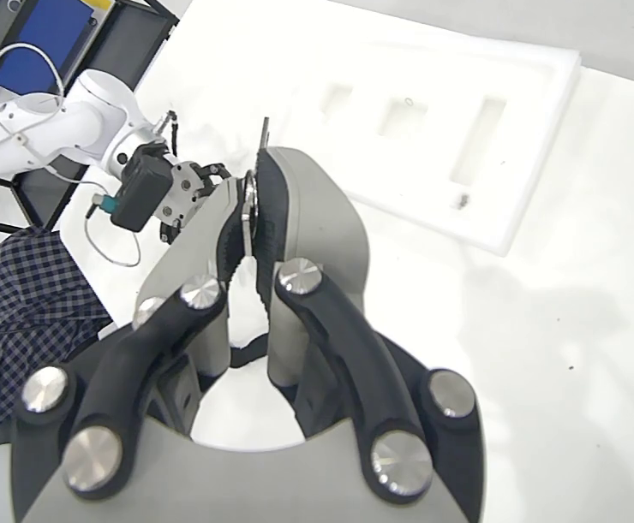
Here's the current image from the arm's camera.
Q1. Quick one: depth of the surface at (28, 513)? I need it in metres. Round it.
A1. Somewhere near 0.06 metres.

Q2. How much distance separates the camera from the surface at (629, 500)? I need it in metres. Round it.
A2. 0.37 metres or so.

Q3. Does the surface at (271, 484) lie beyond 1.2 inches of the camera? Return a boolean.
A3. True

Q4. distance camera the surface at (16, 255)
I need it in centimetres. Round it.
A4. The surface at (16, 255) sits about 75 centimetres away.

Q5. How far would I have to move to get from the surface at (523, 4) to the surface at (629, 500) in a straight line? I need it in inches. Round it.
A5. approx 45 inches

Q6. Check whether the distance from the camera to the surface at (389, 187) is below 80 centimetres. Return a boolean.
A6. True

